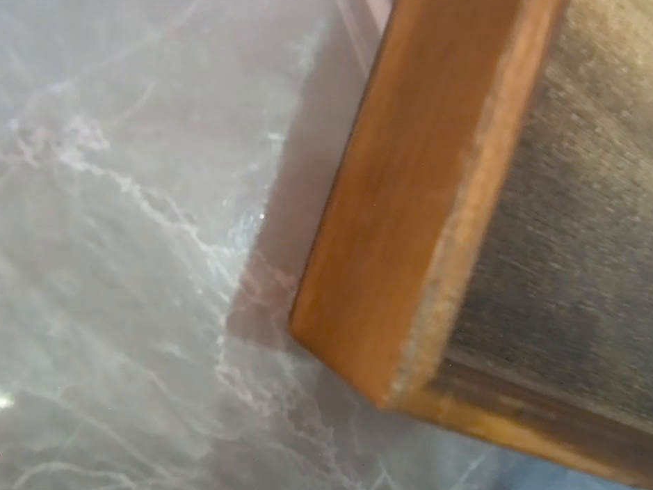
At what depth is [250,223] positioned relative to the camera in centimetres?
8.5

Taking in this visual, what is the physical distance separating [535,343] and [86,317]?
95 millimetres

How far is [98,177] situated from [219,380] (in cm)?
3.9

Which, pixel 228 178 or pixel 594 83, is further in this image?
pixel 594 83

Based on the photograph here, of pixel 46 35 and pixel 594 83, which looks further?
pixel 594 83

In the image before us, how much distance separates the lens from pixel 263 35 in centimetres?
8.4

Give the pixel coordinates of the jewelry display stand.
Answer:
(415, 174)

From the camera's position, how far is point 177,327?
81mm

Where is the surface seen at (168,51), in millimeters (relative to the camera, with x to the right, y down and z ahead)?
(-26, -29, 78)

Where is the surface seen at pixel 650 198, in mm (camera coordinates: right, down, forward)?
(76, -9, 119)

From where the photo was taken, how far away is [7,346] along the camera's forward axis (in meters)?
0.070

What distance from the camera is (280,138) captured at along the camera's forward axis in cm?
8.6

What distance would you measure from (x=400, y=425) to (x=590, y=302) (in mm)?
53

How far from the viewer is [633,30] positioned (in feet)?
0.371

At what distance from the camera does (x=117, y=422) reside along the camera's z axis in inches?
3.04

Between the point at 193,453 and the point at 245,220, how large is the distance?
0.042 meters

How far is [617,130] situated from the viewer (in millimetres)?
113
